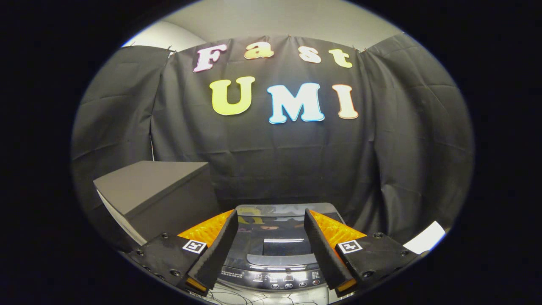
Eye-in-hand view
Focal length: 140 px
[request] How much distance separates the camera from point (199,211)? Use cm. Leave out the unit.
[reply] 30.9
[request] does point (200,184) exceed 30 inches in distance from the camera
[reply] No
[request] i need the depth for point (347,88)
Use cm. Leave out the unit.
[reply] 77.0
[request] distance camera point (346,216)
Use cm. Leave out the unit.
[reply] 97.0
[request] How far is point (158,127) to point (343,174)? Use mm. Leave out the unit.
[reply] 1362
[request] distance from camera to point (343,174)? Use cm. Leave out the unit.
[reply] 89.0
